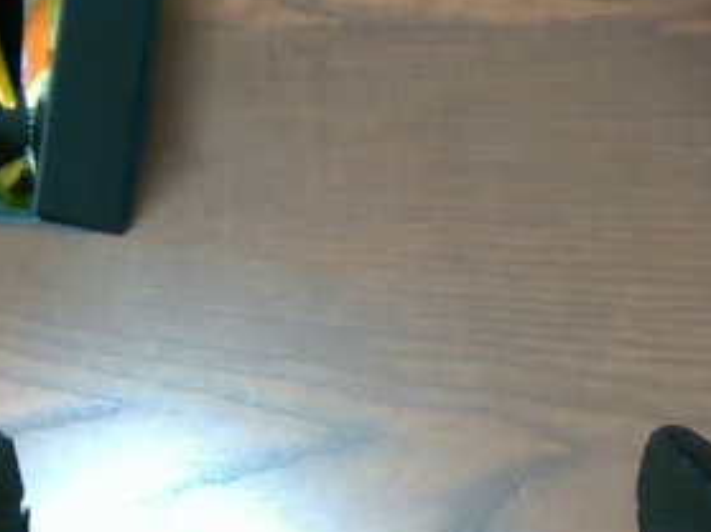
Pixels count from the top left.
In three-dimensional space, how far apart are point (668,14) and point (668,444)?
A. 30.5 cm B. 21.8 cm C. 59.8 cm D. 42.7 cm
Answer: A
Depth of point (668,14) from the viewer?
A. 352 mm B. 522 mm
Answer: A
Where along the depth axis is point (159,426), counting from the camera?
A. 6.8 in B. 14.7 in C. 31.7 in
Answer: B
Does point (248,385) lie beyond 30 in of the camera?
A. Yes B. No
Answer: B
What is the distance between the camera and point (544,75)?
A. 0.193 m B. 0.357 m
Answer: B
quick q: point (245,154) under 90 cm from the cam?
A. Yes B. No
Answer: A
